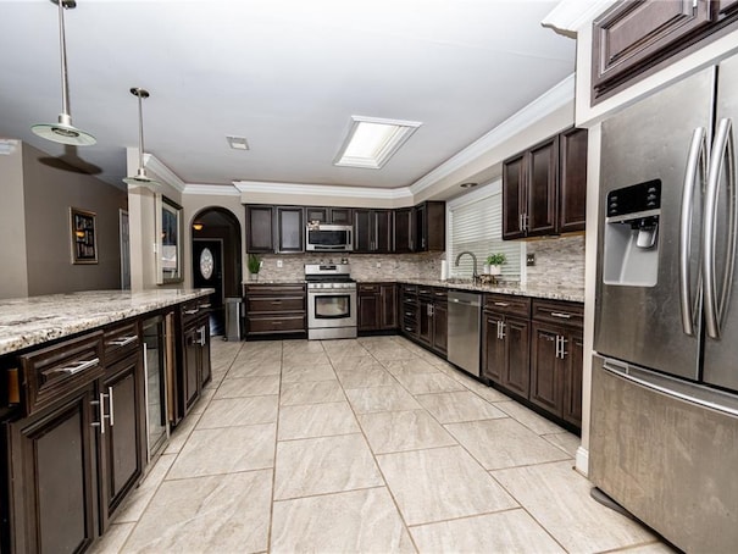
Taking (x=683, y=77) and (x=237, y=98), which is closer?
(x=683, y=77)

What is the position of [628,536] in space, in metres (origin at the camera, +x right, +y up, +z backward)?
(1.05, -1.05, -1.42)

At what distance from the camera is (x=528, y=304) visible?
2.62m

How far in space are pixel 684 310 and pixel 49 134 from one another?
302cm

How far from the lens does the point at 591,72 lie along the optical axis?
1.77 meters

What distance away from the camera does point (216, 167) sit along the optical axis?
474 cm

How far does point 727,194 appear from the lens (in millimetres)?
1124

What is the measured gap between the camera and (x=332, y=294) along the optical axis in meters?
5.44

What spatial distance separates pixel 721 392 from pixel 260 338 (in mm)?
5125

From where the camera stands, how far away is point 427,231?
5288 mm

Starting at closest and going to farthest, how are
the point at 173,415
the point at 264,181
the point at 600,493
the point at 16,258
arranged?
the point at 600,493
the point at 173,415
the point at 16,258
the point at 264,181

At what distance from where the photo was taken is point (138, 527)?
149 centimetres

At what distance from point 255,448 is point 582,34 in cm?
292

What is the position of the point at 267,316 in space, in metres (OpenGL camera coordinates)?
(-1.52, -0.60, -5.33)

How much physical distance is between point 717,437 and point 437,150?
351cm

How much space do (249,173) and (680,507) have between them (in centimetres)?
522

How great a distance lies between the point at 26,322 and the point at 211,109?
2393 millimetres

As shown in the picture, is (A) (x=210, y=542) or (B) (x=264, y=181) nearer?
(A) (x=210, y=542)

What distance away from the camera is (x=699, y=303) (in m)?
1.19

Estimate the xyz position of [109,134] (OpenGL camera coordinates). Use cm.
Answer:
(-260, 142, -355)

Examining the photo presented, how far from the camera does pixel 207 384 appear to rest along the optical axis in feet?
10.8

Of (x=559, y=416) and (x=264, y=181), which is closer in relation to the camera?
(x=559, y=416)

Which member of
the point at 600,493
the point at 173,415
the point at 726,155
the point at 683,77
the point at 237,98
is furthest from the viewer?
the point at 237,98
